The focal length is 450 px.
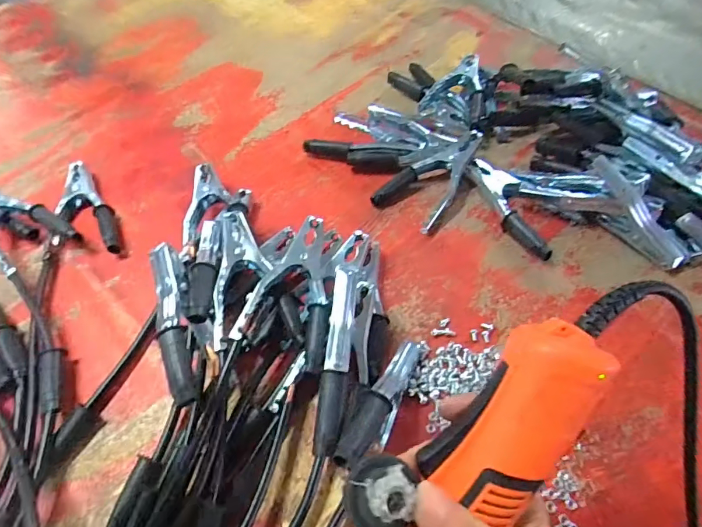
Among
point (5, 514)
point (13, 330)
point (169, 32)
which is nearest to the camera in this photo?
point (5, 514)

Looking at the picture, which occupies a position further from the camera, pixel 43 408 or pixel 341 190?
pixel 341 190

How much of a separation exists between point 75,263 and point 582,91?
622mm

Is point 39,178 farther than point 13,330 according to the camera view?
Yes

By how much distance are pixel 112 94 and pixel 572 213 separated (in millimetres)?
648

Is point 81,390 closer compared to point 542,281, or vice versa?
point 81,390

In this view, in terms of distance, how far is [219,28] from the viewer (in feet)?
2.478

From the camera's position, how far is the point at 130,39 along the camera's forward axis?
0.748 meters

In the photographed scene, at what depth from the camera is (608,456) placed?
0.377 m

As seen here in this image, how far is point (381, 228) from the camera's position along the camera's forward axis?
0.512 metres

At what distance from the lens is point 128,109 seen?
2.112 feet

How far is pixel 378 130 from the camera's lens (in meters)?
0.579

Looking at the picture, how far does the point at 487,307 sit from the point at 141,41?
2.295 ft

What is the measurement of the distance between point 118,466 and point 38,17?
2.670 feet

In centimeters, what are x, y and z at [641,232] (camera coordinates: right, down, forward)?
(29.8, -3.1, 46.2)

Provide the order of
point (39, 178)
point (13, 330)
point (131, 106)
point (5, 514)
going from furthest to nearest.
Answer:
point (131, 106) > point (39, 178) > point (13, 330) > point (5, 514)

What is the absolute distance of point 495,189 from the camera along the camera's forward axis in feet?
1.702

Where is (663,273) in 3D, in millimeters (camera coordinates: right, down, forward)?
(326, 10, 469)

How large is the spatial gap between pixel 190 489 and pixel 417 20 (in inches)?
28.97

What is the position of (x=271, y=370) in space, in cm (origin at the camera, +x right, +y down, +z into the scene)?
(-7.4, 10.1, 42.3)

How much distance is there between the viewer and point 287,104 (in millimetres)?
638

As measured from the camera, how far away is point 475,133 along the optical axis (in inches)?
20.77

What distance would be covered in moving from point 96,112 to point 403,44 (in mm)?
470
